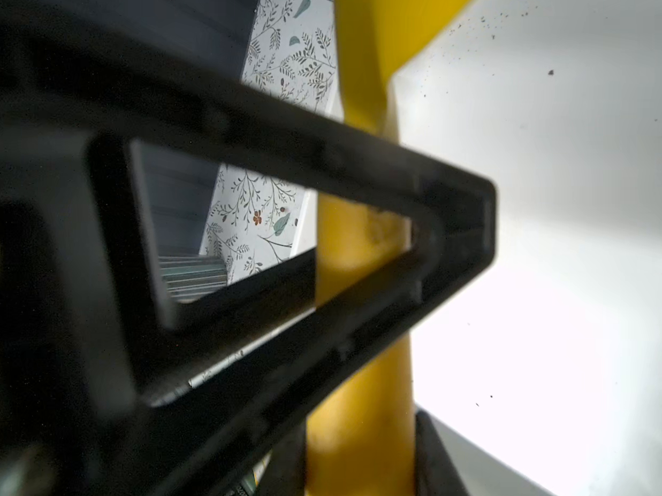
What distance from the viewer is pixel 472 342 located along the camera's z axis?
244mm

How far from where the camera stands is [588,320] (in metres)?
0.197

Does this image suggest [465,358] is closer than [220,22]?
Yes

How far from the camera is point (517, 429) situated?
0.220 metres

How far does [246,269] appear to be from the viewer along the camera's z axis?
45.8 cm

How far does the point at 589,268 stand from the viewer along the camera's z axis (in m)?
0.198

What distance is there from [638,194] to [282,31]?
0.429 m

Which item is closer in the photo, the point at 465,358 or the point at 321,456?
the point at 321,456

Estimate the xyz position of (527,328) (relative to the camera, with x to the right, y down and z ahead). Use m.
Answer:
(0.125, 0.048, 0.220)

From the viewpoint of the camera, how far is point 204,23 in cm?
54.3

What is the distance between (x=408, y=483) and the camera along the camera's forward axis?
72 millimetres

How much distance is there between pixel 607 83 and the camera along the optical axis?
0.197 m

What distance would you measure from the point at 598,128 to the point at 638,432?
0.518 feet

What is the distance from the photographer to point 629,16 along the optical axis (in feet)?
0.625

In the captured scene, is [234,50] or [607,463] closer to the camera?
[607,463]

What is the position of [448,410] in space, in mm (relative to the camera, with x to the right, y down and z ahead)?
(83, 106, 253)

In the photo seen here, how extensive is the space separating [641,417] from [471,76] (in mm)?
227

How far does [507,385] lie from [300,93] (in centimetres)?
34.9

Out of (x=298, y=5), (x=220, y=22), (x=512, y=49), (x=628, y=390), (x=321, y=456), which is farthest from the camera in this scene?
(x=220, y=22)

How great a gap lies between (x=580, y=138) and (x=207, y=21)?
1.779 ft

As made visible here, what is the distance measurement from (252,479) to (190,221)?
0.342 metres

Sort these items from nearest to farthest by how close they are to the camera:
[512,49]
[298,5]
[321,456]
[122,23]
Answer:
[321,456], [512,49], [298,5], [122,23]

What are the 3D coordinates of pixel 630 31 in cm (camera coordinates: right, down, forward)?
(17.6, -11.8, 19.0)
